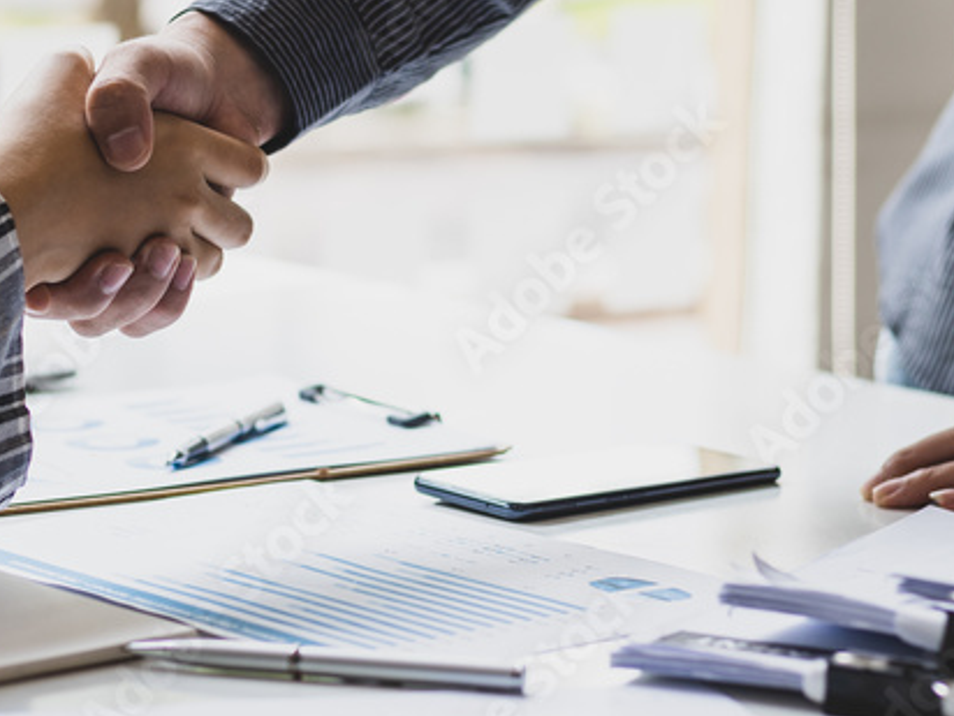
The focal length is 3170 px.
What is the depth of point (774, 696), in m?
0.99
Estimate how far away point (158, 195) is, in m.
1.31
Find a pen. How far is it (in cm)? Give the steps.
Location: (332, 663)
Opposite edges: (133, 645), (526, 682)
Span in the image = √((526 - 133)² + (682 - 645)²) = 395 px
Actual span ≈ 12.4 cm
Distance = focal length · actual span / span in the image = 3170 · 12.4 / 395 = 99.5 cm
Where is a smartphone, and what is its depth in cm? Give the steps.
Location: (589, 483)
Opposite edges: (422, 492), (774, 469)
Span in the image = √((774 - 422)² + (492 - 469)²) = 353 px
Actual span ≈ 13.7 cm
Distance = focal length · actual span / span in the image = 3170 · 13.7 / 353 = 123.0 cm
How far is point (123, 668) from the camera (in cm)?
101.3
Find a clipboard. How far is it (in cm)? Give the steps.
Location: (177, 415)
Opposite edges: (33, 453), (501, 443)
Span in the image = √((501 - 33)² + (453 - 443)²) = 468 px
Actual span ≈ 19.3 cm
Distance = focal length · actual span / span in the image = 3170 · 19.3 / 468 = 130.7 cm
